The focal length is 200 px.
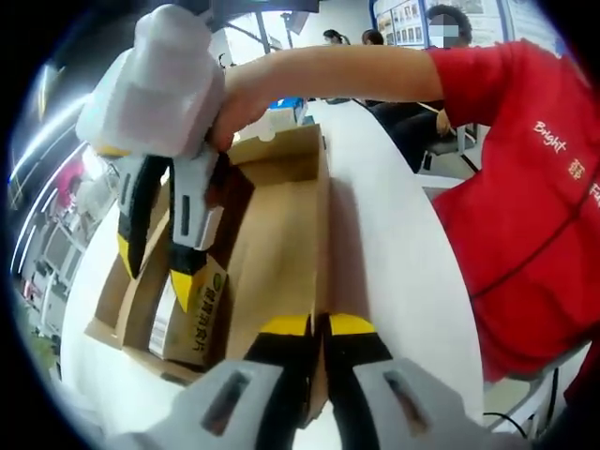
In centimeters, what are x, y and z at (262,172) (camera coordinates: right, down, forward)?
(-8.0, -8.9, 29.8)

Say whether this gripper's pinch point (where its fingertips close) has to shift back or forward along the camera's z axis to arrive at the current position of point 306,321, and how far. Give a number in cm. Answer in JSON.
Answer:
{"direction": "back", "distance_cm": 3.0}

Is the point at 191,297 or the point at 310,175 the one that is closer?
the point at 191,297

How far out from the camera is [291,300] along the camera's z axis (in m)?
0.187

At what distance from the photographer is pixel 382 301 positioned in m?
0.173

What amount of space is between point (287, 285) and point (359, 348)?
137 mm

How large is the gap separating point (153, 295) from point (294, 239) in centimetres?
17.3

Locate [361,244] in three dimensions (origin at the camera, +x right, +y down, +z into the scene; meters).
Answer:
(0.055, 0.018, 0.220)

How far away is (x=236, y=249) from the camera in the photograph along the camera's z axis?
0.798 ft

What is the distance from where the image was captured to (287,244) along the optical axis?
0.234 meters

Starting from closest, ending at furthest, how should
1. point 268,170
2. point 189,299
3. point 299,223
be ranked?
point 189,299 → point 299,223 → point 268,170

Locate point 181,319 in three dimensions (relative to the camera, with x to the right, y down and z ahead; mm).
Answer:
(-114, 79, 130)

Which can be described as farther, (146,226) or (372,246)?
(372,246)

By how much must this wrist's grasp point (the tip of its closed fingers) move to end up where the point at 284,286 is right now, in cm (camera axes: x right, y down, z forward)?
(-2.7, 1.0, 7.4)

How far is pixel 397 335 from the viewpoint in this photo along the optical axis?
14.8 centimetres

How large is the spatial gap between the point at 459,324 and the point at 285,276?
19.1 centimetres

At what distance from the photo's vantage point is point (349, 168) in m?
0.321

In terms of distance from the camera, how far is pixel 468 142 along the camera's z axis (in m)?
0.778

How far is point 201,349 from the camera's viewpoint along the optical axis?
0.480ft

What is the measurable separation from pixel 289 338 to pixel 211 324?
14.3 centimetres

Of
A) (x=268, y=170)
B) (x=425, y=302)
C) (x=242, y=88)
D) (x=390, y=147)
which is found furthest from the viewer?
(x=390, y=147)

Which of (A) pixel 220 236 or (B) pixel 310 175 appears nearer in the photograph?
(A) pixel 220 236

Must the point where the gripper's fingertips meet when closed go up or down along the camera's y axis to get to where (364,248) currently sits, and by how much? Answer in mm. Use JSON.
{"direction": "up", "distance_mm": 27}

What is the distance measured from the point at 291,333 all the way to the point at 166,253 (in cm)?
15.9

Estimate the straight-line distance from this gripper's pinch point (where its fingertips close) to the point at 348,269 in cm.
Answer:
8.8

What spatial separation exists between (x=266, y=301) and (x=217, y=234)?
4.95 inches

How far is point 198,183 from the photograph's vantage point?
0.102 metres
